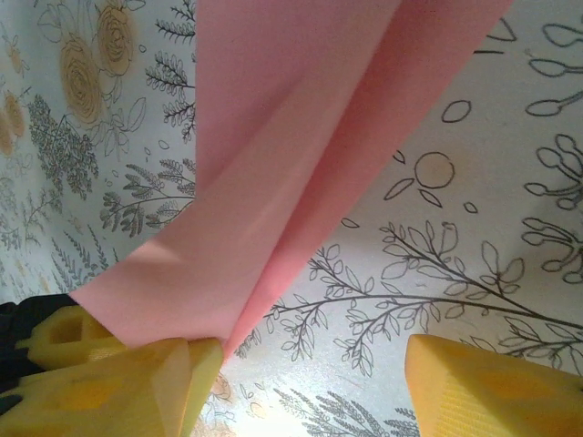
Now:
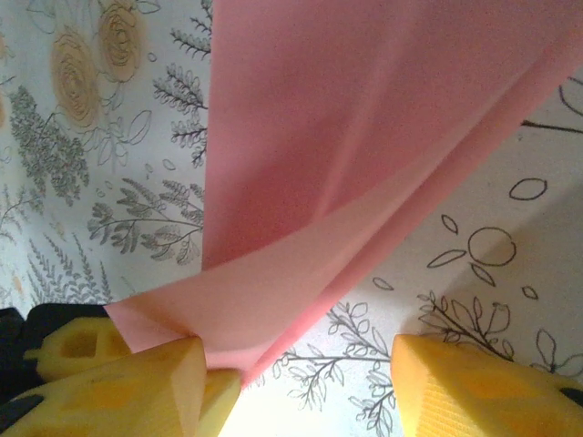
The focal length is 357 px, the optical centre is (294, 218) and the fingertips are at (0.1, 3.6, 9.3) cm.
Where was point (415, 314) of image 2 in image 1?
[380, 247]
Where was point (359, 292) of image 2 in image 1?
[331, 235]
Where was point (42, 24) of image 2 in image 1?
[50, 35]
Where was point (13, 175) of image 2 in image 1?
[34, 179]
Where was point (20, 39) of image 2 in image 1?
[33, 52]
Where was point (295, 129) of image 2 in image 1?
[262, 92]
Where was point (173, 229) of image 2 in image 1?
[172, 204]
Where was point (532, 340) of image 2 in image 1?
[478, 253]
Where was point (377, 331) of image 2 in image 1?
[350, 270]
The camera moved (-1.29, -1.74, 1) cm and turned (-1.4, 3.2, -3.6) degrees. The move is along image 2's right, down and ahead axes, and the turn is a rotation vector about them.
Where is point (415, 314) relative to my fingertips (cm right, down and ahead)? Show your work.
In image 1: (380, 247)
Lens distortion: small
With the camera's turn undone = (380, 247) rotated by (1.4, -3.2, 3.6) degrees = (357, 243)
Parallax in y = 243 − 314 = -71 px
Pixels from centre = 243 − 218 = 25 px
Depth = (focal length × move down − pixels from centre × move ahead) ÷ parallax = (357 × (-1.74) − 25 × 1) ÷ (-71) = (-621.18 − 25) ÷ (-71) = -646.18 ÷ (-71) = 9.1 cm
Right of the camera = (x − centre x) × depth ÷ focal length = (415 − 294) × 9.1 ÷ 357 = 3.1 cm
Down from the camera = (y − centre y) × depth ÷ focal length = (314 − 218) × 9.1 ÷ 357 = 2.4 cm
Offset = (right, down, depth) − fingertips = (3.1, 2.4, 9.1) − (0.1, 3.6, 9.3) = (3.0, -1.2, -0.2) cm
Would the fingertips close on that exact spot? maybe
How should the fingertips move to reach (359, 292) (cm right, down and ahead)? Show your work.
In image 1: (331, 235)
Lens distortion: small
With the camera's turn undone = (331, 235) rotated by (1.4, -3.2, 3.6) degrees = (310, 228)
Parallax in y = 228 − 292 = -64 px
Pixels from centre = 228 − 218 = 10 px
Depth = (focal length × move down − pixels from centre × move ahead) ÷ parallax = (357 × (-1.74) − 10 × 1) ÷ (-64) = (-621.18 − 10) ÷ (-64) = -631.18 ÷ (-64) = 9.9 cm
Right of the camera = (x − centre x) × depth ÷ focal length = (359 − 294) × 9.9 ÷ 357 = 1.8 cm
Down from the camera = (y − centre y) × depth ÷ focal length = (292 − 218) × 9.9 ÷ 357 = 2.1 cm
Offset = (right, down, depth) − fingertips = (1.8, 2.1, 9.9) − (0.1, 3.6, 9.3) = (1.7, -1.5, 0.6) cm
Would the fingertips close on that exact spot? maybe
